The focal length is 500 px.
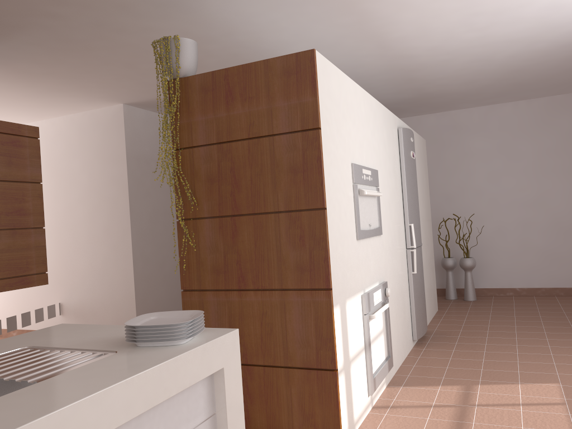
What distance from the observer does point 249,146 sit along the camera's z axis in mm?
2620

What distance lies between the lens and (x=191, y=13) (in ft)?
10.2

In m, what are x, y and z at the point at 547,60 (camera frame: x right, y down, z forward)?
(2.46, -1.45, 4.66)

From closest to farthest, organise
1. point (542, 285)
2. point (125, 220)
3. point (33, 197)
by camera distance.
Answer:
point (33, 197) < point (125, 220) < point (542, 285)

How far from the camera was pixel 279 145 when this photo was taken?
8.38 feet

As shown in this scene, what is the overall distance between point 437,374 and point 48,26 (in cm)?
350

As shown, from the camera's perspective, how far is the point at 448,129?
22.0 ft

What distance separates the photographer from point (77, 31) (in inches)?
129

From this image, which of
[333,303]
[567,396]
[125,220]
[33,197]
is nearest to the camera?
[333,303]

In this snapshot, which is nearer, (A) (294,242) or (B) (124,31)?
(A) (294,242)

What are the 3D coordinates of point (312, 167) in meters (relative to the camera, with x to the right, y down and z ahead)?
(0.13, -0.23, 2.48)

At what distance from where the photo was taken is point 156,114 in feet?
18.6

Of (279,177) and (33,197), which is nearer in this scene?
(279,177)

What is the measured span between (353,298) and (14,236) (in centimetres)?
245

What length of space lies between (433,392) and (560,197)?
4143 millimetres

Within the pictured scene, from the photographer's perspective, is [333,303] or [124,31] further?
[124,31]

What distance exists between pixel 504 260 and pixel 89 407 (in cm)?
629

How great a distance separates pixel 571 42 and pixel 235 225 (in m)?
3.44

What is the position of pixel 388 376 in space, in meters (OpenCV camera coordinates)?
(0.70, 1.11, 3.39)

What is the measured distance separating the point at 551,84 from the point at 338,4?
12.0ft

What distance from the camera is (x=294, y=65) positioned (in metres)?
2.51

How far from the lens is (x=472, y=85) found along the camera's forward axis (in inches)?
213

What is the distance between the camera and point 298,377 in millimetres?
2526
